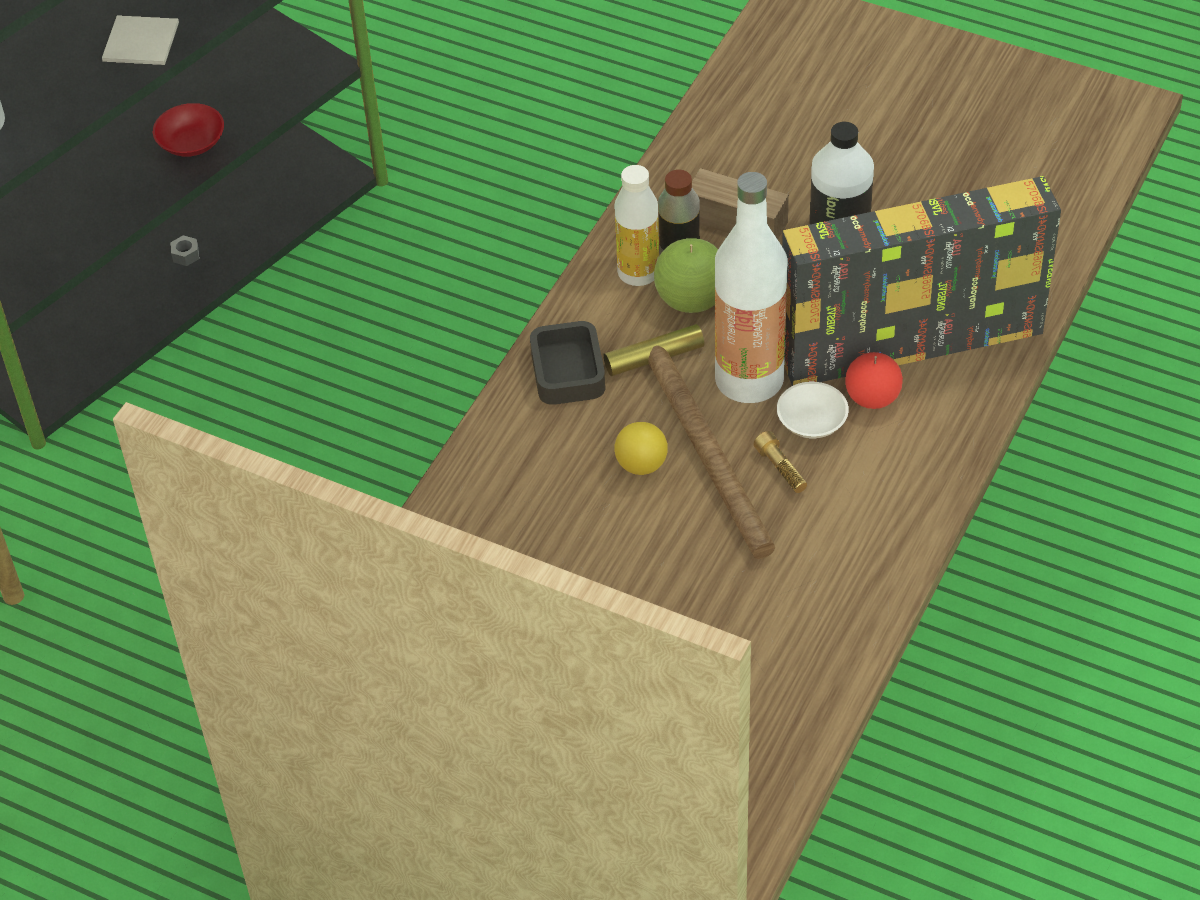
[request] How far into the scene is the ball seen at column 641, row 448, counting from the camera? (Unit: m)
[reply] 2.69
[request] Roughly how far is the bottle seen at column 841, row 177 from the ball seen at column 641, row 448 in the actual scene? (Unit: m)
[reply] 0.40
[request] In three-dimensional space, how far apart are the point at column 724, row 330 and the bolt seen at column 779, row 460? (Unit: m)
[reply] 0.15
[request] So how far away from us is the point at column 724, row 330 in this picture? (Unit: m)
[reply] 2.71
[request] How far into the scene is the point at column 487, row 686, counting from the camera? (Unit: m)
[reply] 2.14
